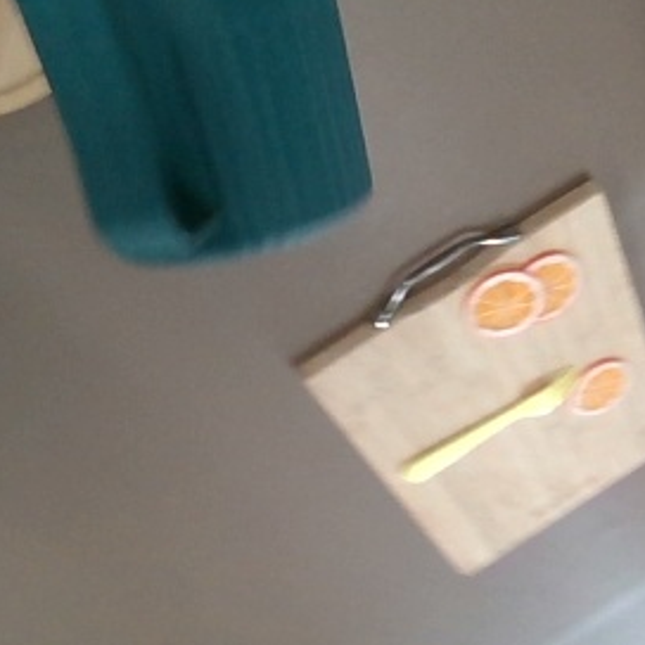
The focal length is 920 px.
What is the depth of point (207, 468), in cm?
65.1
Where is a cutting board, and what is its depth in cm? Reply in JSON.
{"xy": [401, 385], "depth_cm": 65.7}
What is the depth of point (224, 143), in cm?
22.0
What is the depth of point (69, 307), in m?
0.521
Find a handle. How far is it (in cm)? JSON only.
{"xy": [506, 235], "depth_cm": 61.6}
